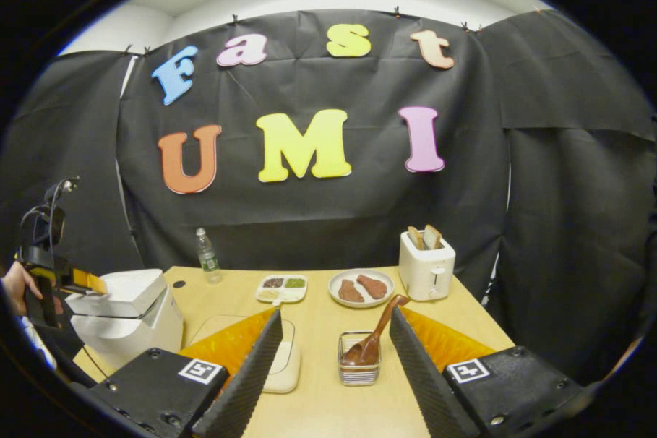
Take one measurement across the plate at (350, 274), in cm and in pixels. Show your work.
Actual size ≈ 20.3 cm
Opposite edges: (328, 288), (393, 288)
Size in pixels = 393 - 328 = 65 px
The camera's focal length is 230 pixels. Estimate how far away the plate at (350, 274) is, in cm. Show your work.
Depth = focal length · actual size / size in pixels = 230 · 20.3 / 65 = 71.8 cm
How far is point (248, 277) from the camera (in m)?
0.79
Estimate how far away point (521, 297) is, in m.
0.76
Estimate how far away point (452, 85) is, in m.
0.77
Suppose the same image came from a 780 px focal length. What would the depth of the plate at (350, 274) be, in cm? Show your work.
Depth = focal length · actual size / size in pixels = 780 · 20.3 / 65 = 243.6 cm
